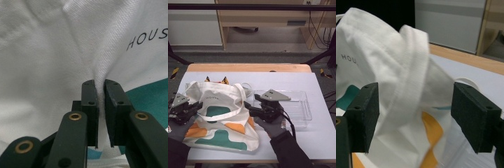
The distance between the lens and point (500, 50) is 1.70 m.
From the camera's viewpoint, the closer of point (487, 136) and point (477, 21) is point (487, 136).
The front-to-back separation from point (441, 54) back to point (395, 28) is 1.01 m.
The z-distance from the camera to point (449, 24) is 1.52 m.
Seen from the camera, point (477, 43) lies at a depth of 1.49 m.
